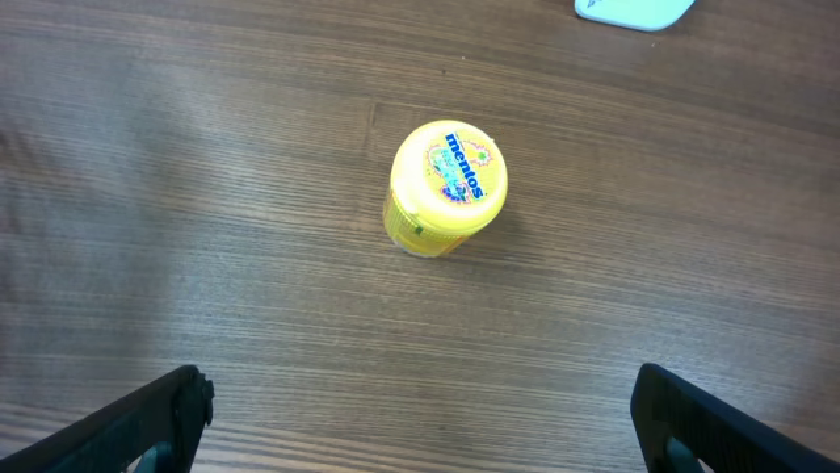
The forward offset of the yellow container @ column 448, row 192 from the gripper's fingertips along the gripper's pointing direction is 0.113 meters.
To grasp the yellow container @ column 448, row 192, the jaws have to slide right.
